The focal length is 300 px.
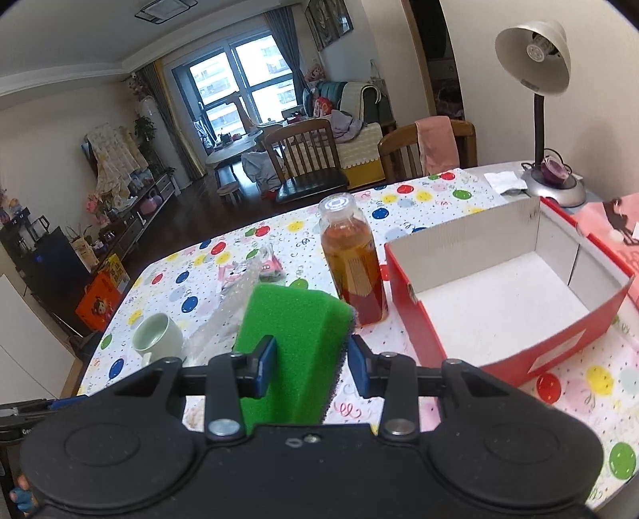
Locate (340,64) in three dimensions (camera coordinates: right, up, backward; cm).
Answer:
(29.5, 234.7, -277.3)

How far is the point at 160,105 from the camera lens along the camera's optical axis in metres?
3.807

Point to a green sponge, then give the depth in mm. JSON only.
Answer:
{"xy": [293, 339], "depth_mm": 134}

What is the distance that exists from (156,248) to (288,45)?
3579 mm

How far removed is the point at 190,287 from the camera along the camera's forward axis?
64.6 cm

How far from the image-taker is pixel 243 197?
10.608 feet

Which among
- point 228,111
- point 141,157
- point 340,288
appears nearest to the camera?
point 340,288

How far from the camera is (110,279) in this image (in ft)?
7.328

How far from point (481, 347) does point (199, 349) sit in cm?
43.0

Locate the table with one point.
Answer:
(580,398)

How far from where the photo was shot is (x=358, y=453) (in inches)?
1.95

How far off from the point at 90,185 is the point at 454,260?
3.768 meters

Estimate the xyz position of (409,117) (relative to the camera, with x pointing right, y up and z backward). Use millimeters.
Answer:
(714, 1151, -1925)

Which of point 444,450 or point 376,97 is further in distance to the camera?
point 376,97

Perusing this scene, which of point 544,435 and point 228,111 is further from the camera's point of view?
point 228,111

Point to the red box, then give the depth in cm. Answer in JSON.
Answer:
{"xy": [499, 316], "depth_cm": 34.9}

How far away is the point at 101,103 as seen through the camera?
286.2 cm

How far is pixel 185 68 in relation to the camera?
3.711 meters

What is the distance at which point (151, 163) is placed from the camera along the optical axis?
3.874 metres

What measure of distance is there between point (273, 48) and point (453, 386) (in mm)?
5195
